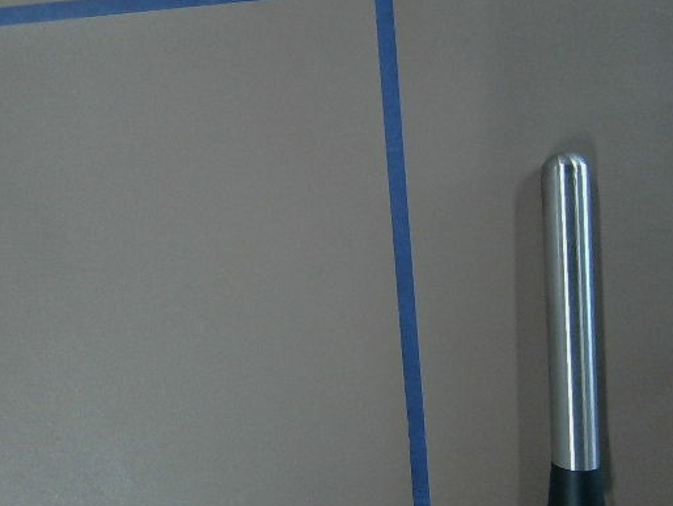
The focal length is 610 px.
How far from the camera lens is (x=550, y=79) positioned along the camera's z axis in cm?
34.7

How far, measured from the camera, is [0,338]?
346mm

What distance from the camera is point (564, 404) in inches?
13.49

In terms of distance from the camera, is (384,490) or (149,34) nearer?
(149,34)

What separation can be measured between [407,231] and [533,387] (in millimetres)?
117

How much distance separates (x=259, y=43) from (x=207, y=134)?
0.058m

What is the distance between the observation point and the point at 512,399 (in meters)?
0.360

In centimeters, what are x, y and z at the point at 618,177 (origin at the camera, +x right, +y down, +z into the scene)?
(15.9, -4.3, 35.3)

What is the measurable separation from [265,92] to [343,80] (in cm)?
4.5

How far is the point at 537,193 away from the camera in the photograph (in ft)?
1.152

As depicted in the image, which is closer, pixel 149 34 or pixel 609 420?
pixel 149 34

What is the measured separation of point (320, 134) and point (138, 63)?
0.359 feet

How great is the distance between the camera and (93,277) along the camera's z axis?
34.5cm

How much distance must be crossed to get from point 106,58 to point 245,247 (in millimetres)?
131

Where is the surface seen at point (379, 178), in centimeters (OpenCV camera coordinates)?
(2.4, -4.2, 34.8)

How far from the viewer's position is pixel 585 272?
338 millimetres

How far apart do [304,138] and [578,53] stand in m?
0.159

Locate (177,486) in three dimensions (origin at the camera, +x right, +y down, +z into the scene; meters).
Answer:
(-0.094, 0.139, 0.357)

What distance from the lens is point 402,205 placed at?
0.349 metres

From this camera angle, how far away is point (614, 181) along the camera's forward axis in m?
0.353
